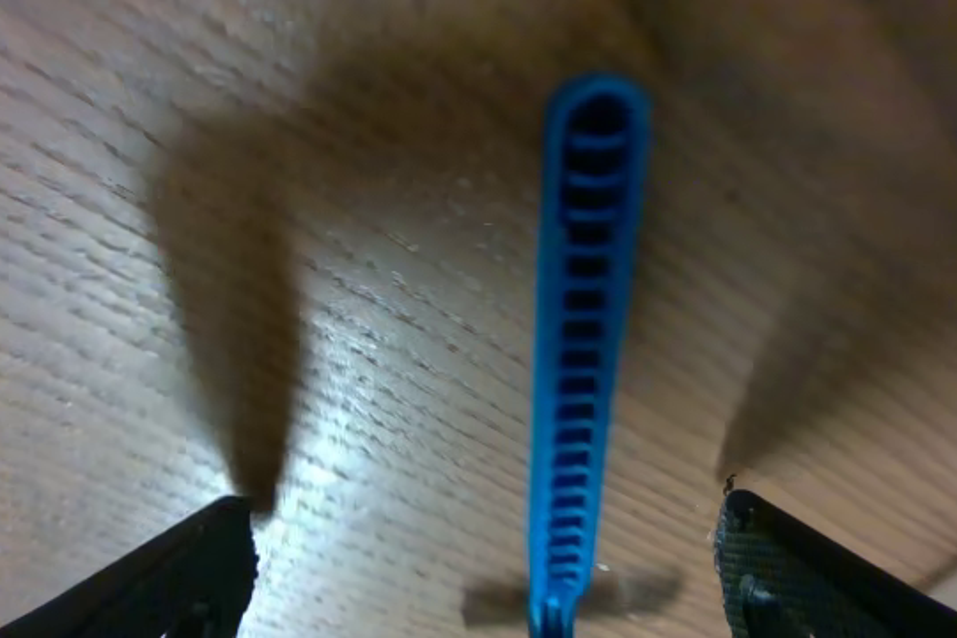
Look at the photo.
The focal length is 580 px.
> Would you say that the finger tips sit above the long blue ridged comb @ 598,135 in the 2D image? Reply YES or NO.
NO.
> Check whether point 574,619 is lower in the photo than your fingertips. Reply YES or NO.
YES.
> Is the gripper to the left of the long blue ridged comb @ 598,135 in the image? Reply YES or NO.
YES.
